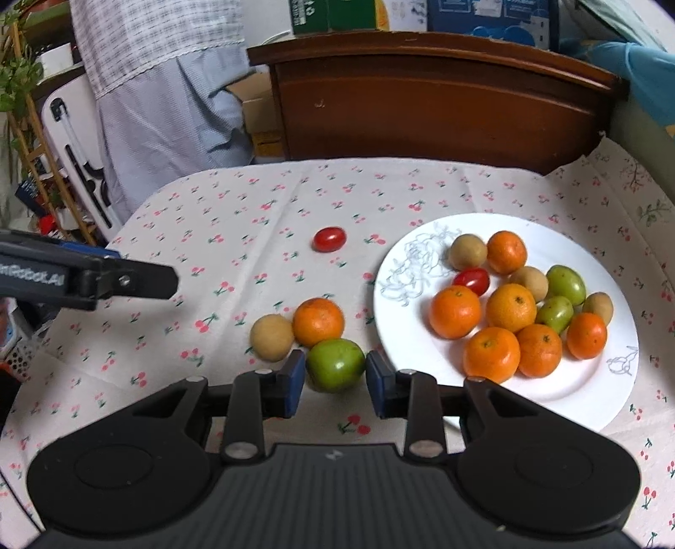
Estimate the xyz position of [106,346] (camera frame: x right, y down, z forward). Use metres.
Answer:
(-0.191, 0.053, 0.210)

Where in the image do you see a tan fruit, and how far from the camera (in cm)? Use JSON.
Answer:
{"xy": [271, 337], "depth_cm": 18.2}

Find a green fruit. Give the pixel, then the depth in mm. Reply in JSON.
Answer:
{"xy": [336, 364], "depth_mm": 138}

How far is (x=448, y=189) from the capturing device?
314 mm

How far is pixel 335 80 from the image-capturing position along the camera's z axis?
344mm

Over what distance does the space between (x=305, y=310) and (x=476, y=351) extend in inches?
3.98

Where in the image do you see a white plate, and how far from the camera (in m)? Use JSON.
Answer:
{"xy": [561, 389], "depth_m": 0.145}

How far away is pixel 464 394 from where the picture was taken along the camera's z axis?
0.275 feet

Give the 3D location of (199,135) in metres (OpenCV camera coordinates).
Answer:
(-0.266, -0.292, 0.534)

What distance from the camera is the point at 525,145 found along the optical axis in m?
0.32

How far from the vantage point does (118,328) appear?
22.3 cm

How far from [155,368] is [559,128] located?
19.10 inches

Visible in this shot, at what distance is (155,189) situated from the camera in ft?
1.93

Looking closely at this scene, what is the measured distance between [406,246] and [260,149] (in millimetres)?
495

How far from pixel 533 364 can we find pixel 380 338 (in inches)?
3.60

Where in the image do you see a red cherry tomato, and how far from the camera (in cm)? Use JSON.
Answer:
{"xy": [329, 239], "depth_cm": 25.3}

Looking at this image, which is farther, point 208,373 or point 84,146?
point 84,146

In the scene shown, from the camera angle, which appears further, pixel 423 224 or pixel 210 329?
pixel 423 224

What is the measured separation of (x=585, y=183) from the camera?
0.27 m

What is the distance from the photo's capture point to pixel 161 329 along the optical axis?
21.8cm

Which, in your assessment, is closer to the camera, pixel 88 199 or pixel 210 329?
pixel 210 329
